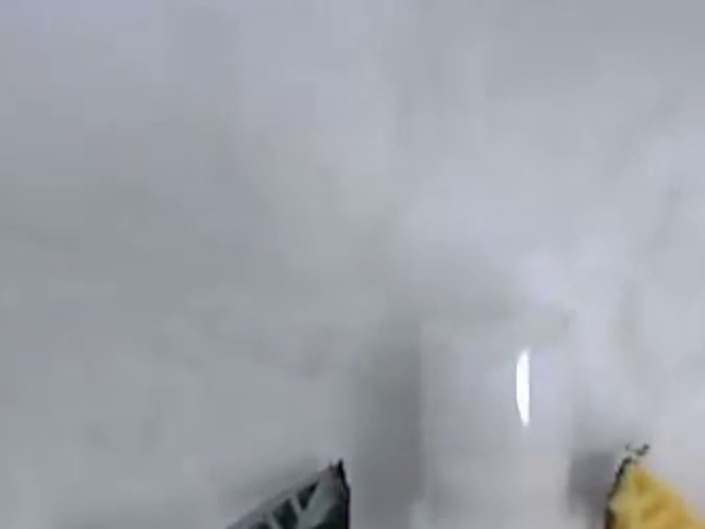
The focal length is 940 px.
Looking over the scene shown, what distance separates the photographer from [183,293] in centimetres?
12.1

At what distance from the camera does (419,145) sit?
0.114 meters

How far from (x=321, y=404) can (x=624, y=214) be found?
0.046m

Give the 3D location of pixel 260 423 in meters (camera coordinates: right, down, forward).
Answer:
(-0.012, 0.021, 0.125)

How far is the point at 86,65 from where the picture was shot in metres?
0.115

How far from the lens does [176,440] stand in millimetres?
127

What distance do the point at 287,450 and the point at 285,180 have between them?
36 millimetres

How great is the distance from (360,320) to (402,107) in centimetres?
2.7

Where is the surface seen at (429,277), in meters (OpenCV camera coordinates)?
(0.010, 0.002, 0.118)

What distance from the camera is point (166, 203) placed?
0.118 m

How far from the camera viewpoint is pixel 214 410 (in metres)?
0.125

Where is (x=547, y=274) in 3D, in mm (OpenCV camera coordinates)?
(24, 1, 117)

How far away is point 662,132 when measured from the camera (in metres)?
0.112

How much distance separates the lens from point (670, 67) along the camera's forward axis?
0.360ft

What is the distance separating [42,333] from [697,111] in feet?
0.280

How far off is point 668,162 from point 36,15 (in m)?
0.075

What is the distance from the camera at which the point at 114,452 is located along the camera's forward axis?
0.419ft
